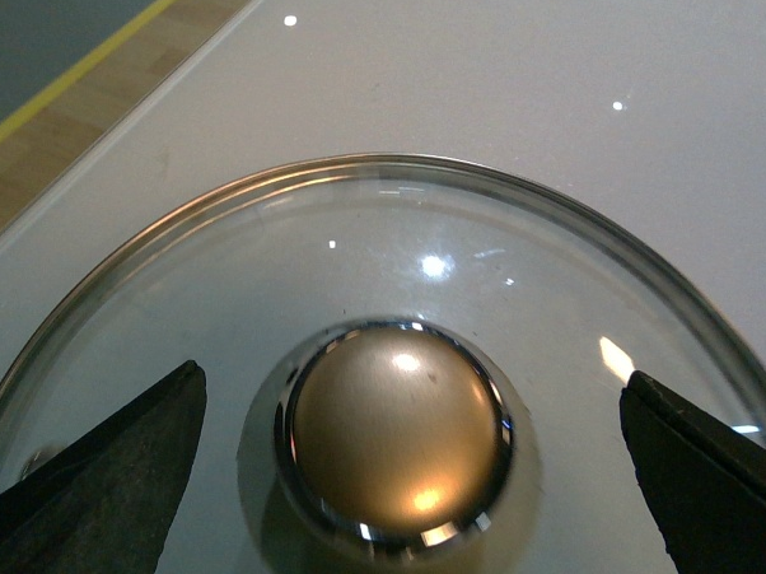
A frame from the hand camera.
**Question:** Quick one: fingertip distance to the lid at (x=297, y=255)? Roughly is fine.
**Answer:** 113mm.

